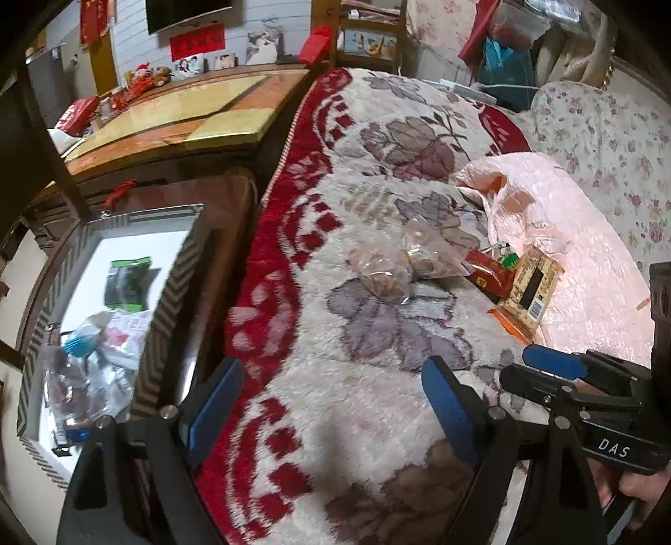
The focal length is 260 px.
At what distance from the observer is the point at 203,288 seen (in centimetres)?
23.1

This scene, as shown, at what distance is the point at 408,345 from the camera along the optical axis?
0.208 m

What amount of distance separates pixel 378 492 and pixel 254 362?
0.493ft

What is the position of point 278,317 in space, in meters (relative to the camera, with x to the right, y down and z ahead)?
(-0.048, 0.026, 0.226)

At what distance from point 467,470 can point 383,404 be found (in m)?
0.104

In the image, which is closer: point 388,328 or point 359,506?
point 359,506

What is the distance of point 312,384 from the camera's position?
0.200m

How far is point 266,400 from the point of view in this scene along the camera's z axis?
19.3 cm

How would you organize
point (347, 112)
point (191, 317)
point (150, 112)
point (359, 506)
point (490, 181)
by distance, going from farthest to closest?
point (150, 112)
point (347, 112)
point (490, 181)
point (191, 317)
point (359, 506)

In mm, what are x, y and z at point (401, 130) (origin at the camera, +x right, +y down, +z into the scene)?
(122, -276, 375)

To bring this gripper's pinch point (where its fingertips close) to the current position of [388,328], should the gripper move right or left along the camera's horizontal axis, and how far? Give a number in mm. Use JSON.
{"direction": "right", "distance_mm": 49}

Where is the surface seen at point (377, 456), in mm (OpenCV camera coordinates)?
(35, 130, 167)

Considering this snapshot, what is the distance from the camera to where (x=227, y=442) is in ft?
0.571

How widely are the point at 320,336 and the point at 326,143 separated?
34.6 centimetres

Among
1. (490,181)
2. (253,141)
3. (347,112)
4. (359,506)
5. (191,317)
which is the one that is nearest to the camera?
(359,506)

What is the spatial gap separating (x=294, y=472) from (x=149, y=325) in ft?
0.526

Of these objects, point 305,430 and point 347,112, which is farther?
point 347,112

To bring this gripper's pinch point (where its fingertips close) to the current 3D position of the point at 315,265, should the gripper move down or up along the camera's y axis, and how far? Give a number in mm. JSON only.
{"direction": "up", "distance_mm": 59}

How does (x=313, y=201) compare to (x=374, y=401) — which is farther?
(x=313, y=201)

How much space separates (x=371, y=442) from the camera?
174mm

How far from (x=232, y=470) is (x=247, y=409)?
0.185 feet

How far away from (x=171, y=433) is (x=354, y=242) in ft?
0.827

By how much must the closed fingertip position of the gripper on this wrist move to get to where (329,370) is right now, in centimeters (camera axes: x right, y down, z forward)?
(-0.1, 3.2, 7.4)

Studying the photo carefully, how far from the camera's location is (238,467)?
0.162m

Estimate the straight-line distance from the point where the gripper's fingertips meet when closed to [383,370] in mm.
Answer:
93

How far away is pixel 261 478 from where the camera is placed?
15.6 centimetres

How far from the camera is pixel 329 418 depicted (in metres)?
0.185
